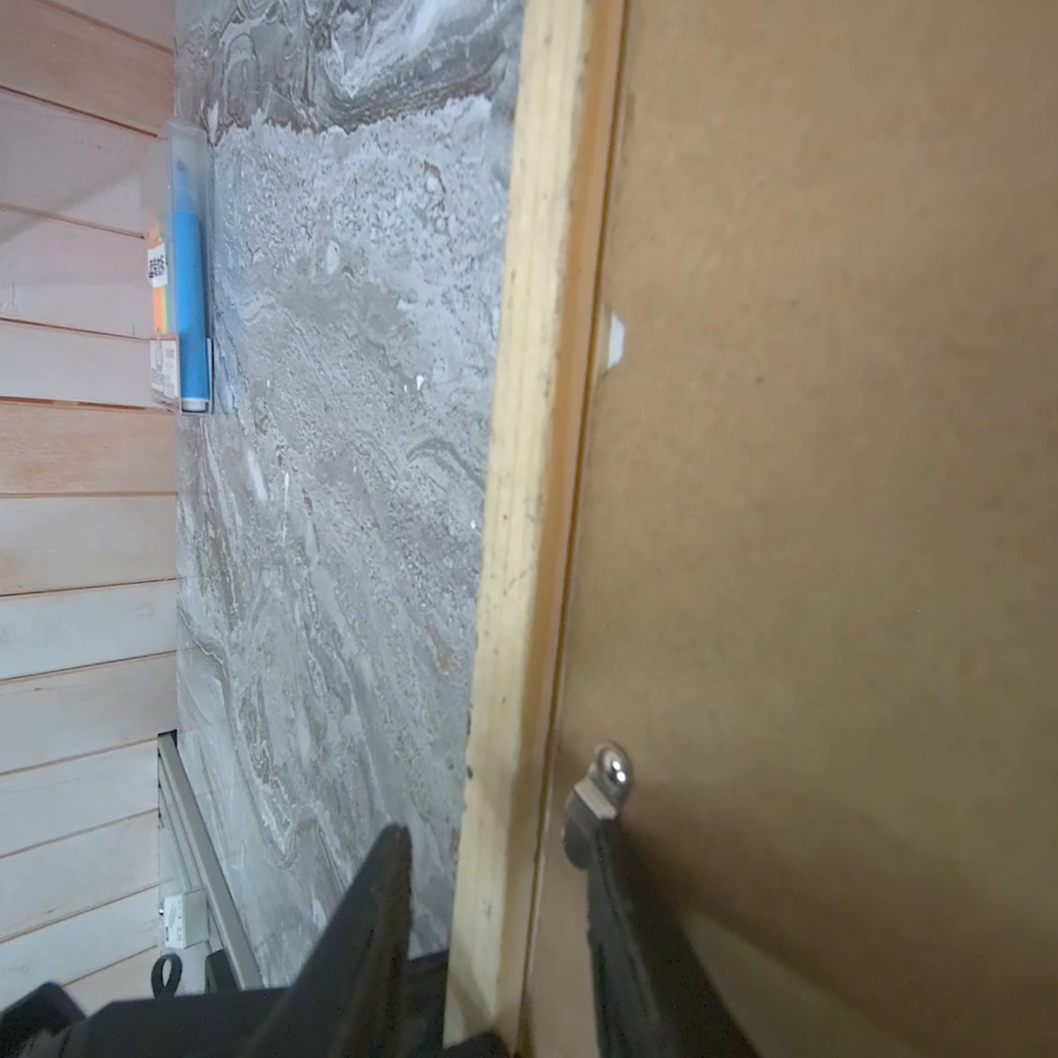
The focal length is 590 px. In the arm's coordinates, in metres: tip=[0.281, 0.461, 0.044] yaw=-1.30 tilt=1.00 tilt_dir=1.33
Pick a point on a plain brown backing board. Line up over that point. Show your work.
Plain brown backing board: pixel (975, 659)
Going straight down, the gripper lands at: (513, 846)
Offset right in the picture ~ 0.058 m
Offset up in the picture ~ 0.040 m
Picture right, in the arm's axes = (cos(yaw), sin(yaw)) = (cos(-1.30), sin(-1.30)) = (0.267, -0.964)
Picture up, in the arm's axes = (-sin(yaw), cos(yaw)) = (0.964, 0.267)
Move = offset right * picture right + offset up * picture up = 0.058 * (0.267, -0.964) + 0.040 * (0.964, 0.267) = (0.054, -0.045) m
Goal = tip + move = (0.281, 0.461) + (0.054, -0.045) = (0.335, 0.416) m
Distance to move = sqrt(0.054**2 + (-0.045)**2) = 0.070 m
Lined up before moving (within 0.02 m)? 0.070 >= 0.02, so no
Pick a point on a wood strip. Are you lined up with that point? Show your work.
Wood strip: pixel (569, 46)
Going straight down, the gripper lands at: (513, 846)
Offset right in the picture ~ 0.012 m
Offset up in the picture ~ 0.113 m
Picture right, in the arm's axes = (cos(yaw), sin(yaw)) = (cos(-1.30), sin(-1.30)) = (0.267, -0.964)
Picture up, in the arm's axes = (-sin(yaw), cos(yaw)) = (0.964, 0.267)
Move = offset right * picture right + offset up * picture up = 0.012 * (0.267, -0.964) + 0.113 * (0.964, 0.267) = (0.112, 0.019) m
Goal = tip + move = (0.281, 0.461) + (0.112, 0.019) = (0.393, 0.480) m
Distance to move = sqrt(0.112**2 + 0.019**2) = 0.114 m
Lined up (within 0.02 m)? 0.114 >= 0.02, so no
